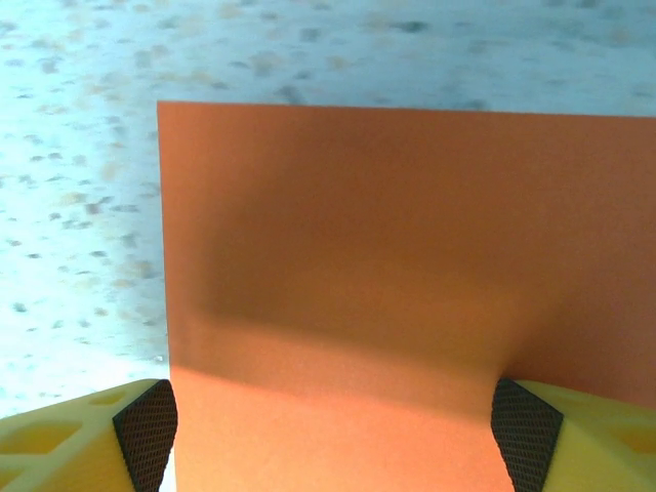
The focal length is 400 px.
To aim at the orange paper at (372, 261), must I shift up or down in what my camera sees? Answer in a sentence. In this camera frame, the fingers aim at the orange paper at (372, 261) once they move up.
Along the approach axis only, how far from the fingertips to the orange paper at (372, 261)? I need it in mm. Answer in a sentence. The remaining forward travel before the fingers are even with the orange paper at (372, 261) is 12 millimetres.
What lateral correction lines the TCP up with the orange paper at (372, 261)? I need it in mm. Answer in a sentence. Centering the tool tip on the orange paper at (372, 261) calls for a sideways translation of 8 millimetres to the right.
